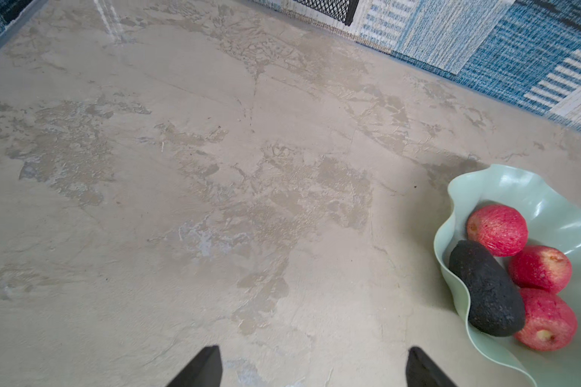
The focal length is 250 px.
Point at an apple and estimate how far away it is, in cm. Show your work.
Pixel: (547, 333)
Opposite edges: (543, 350), (550, 293)
Size in the image = sqrt((550 - 543)^2 + (350 - 293)^2) = 57 px
Physical size: about 5.5 cm
Depth = focal length * physical size / size in the image = 250 * 5.5 / 57 = 24.1 cm
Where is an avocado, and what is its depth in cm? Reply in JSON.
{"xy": [497, 314], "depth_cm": 24.2}
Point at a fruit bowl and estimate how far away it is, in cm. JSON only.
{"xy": [580, 375], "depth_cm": 24.2}
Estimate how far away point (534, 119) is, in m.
0.466
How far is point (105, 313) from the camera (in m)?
0.208
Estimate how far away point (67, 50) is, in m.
0.286
